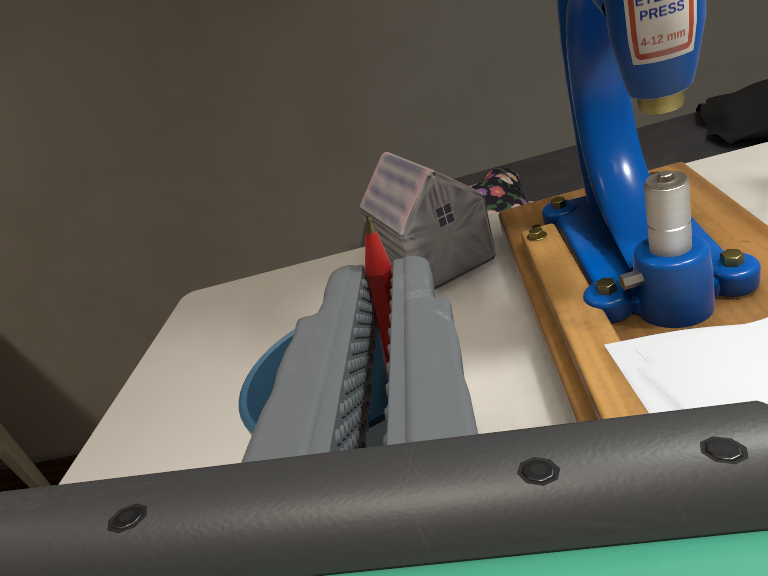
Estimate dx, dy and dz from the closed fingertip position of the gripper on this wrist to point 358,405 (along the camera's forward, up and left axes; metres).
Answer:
(-0.057, -0.024, 0.006)

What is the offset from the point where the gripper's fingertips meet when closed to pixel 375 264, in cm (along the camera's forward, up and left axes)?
(-1.3, 1.0, 0.3)

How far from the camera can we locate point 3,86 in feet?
3.429

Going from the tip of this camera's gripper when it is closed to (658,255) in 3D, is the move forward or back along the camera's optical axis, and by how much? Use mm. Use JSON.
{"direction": "forward", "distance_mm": 73}

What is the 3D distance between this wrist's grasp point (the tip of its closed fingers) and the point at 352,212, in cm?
97.0

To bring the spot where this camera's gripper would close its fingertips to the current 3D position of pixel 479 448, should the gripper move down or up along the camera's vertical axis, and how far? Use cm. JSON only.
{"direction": "down", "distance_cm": 1.8}

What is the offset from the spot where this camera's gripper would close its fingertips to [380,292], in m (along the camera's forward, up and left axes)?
(-0.008, 0.001, 0.001)

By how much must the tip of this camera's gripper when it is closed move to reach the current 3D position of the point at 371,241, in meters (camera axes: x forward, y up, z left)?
(-0.015, 0.016, 0.004)

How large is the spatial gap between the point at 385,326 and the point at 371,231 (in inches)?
1.31

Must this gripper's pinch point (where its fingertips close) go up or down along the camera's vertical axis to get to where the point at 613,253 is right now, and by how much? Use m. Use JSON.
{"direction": "up", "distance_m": 0.021}

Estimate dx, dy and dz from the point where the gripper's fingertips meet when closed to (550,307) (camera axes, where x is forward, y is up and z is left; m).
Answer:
(0.116, -0.008, -0.088)

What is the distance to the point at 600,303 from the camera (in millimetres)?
276

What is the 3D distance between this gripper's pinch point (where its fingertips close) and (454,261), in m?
0.212

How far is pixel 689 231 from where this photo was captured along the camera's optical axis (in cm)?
25.1

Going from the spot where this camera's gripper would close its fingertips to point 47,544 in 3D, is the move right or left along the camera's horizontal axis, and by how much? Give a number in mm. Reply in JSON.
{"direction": "left", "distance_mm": 41}

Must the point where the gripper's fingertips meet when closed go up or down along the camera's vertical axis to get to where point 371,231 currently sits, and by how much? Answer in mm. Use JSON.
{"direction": "up", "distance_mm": 19}

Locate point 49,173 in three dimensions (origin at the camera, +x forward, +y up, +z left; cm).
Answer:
(113.0, 22.7, 66.4)

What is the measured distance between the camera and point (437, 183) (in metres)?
0.364
